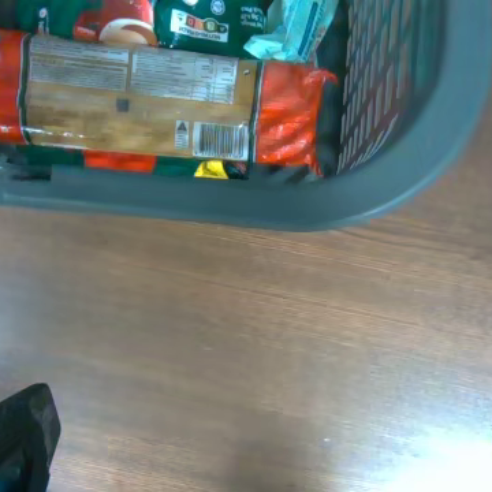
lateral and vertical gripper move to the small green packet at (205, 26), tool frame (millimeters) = left 62, then up 83
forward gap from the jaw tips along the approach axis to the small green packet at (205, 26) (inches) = 12.9
